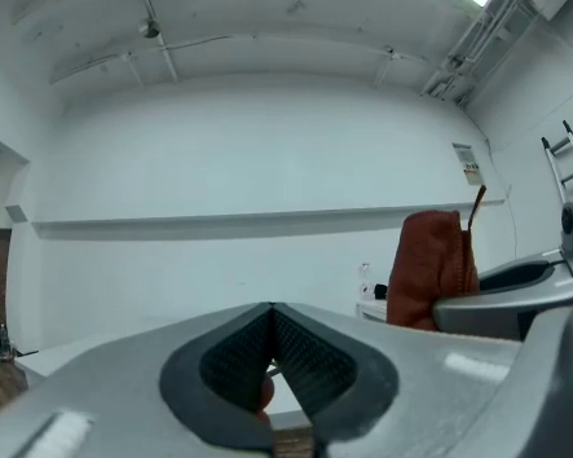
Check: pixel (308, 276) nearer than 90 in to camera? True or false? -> True.
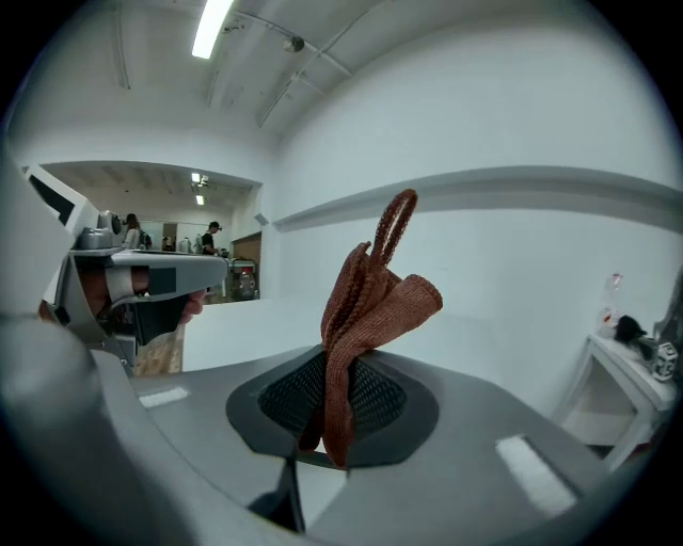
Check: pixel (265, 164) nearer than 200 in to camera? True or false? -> True.
